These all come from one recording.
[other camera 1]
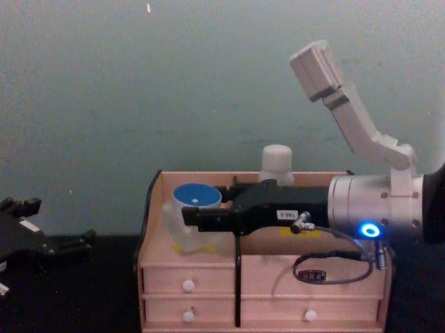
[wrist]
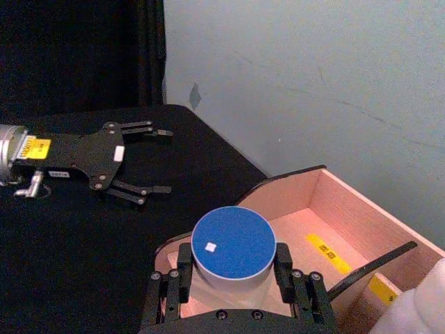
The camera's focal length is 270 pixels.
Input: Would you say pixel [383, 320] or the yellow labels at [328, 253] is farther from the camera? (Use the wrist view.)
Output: yellow labels at [328, 253]
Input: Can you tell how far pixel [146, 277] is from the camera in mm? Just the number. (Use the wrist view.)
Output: 315
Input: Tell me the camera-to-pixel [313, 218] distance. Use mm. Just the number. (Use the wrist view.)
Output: 304
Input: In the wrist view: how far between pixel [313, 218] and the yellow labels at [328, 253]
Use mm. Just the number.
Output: 48
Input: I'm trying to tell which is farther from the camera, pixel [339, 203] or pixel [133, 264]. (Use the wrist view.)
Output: pixel [133, 264]
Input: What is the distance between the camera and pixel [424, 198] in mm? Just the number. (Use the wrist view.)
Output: 296
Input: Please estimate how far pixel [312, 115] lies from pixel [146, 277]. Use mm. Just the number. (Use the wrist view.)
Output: 315
